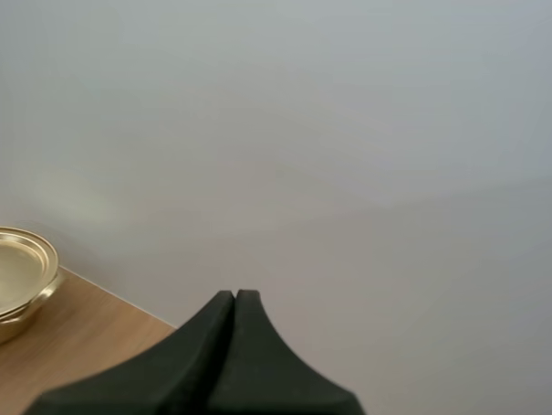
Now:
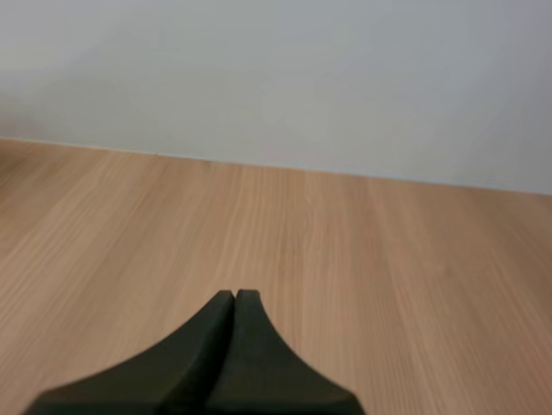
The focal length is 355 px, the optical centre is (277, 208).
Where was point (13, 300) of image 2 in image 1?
out of view
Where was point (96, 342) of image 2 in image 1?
out of view
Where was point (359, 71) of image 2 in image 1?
[386, 350]
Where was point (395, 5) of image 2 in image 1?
[433, 320]
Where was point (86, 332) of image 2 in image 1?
out of view
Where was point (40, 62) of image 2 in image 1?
[123, 239]
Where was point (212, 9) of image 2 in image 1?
[272, 263]
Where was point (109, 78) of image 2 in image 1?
[172, 270]
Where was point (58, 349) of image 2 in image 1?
out of view
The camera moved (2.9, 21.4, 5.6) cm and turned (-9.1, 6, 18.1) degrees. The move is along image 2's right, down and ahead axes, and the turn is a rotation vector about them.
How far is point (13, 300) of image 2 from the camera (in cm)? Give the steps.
In image 1: out of view, so can't triangulate
Estimated depth ≈ 27.6 cm
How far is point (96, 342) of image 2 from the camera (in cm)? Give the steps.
In image 1: out of view, so can't triangulate
Estimated depth ≈ 25.4 cm
